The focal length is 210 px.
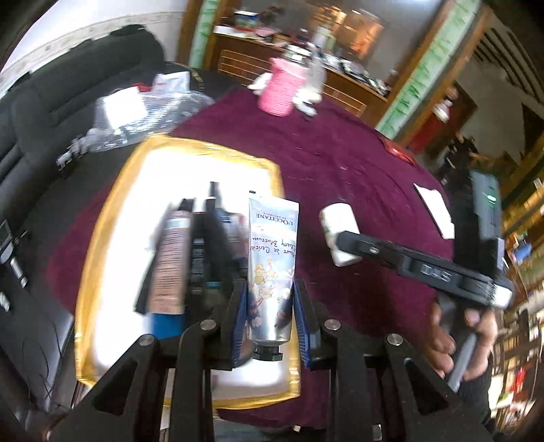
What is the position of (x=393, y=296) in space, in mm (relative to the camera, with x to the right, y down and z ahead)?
(197, 108, 282)

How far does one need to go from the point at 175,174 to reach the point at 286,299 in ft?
0.765

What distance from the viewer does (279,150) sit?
0.380m

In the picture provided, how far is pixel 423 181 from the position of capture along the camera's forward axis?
0.614m

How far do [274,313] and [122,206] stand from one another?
0.645 ft

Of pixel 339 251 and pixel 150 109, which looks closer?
pixel 339 251

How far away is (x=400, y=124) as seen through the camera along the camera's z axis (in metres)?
1.166

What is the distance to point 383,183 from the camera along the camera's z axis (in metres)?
0.463

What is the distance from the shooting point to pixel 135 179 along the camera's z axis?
208 millimetres

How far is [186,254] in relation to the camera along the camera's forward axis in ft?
0.586

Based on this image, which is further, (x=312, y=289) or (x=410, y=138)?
(x=410, y=138)

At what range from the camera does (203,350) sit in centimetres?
6.3

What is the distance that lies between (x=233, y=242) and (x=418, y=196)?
1.918 ft

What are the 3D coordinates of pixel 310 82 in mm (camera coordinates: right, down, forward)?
(122, -443, 511)

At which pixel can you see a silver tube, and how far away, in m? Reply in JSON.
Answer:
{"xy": [272, 269], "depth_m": 0.112}

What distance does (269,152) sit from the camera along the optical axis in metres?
0.367

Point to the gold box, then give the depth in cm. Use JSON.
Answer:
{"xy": [102, 238], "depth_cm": 14.8}

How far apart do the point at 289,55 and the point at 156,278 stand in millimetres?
481

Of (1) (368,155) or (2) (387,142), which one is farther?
(2) (387,142)
